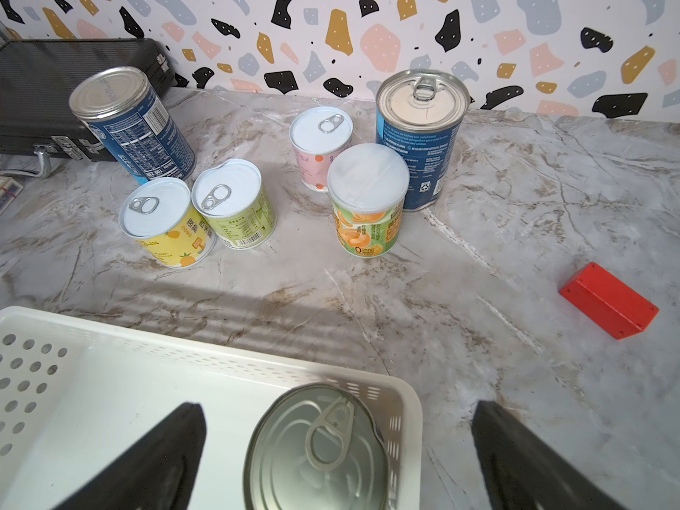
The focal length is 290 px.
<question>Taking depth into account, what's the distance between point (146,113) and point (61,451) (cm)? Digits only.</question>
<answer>32.0</answer>
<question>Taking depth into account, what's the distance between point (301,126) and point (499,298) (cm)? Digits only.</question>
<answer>28.1</answer>
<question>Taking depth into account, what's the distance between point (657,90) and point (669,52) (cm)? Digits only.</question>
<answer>4.6</answer>
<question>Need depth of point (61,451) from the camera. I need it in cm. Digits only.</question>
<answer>25.3</answer>
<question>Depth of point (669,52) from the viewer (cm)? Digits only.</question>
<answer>33.8</answer>
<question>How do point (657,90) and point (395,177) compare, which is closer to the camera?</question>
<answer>point (395,177)</answer>
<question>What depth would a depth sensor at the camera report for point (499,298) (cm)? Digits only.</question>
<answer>28.6</answer>
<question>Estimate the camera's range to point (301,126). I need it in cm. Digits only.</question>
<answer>34.1</answer>
